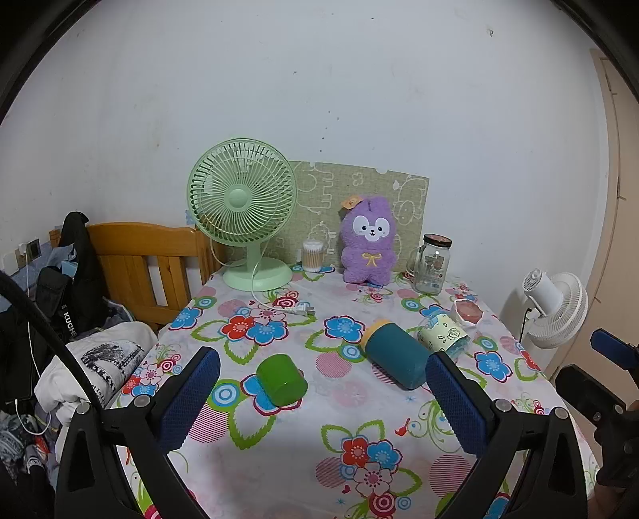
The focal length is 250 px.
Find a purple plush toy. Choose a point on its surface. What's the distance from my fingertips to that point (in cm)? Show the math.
Where the fingertips would meet: at (321, 343), depth ≈ 13.1 cm
Purple plush toy: at (369, 244), depth ≈ 56.8 cm
Forward = object depth − fingertip depth = 56.8 − 13.1 = 43.7 cm
Right of the fingertips ≈ 11.2 cm
Down from the fingertips ≈ -11.7 cm
Distance = √(forward² + right² + down²) = √(43.7² + 11.2² + (-11.7)²) = 46.6 cm
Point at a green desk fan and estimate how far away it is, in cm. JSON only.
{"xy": [243, 212], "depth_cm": 42.2}
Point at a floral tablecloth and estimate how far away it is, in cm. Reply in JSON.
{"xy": [319, 419], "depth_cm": 26.0}
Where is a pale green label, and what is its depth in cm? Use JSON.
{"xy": [444, 335], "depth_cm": 33.3}
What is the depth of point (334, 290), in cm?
56.7
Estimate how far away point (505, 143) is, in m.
0.52
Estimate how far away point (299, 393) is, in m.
0.28
